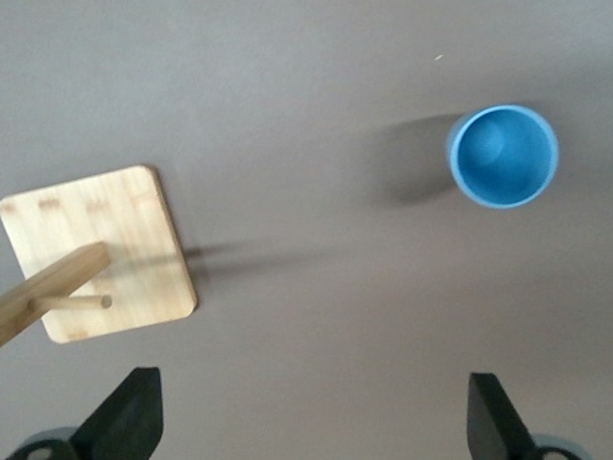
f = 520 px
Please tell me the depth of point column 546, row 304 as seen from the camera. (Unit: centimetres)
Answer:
52 cm.
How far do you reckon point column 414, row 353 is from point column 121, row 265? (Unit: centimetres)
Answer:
31 cm.
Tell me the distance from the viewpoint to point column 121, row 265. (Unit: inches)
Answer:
21 in.
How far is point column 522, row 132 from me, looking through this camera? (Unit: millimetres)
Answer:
425 mm.
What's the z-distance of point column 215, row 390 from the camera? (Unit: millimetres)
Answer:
584 mm.
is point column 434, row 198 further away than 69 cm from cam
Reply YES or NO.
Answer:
NO.
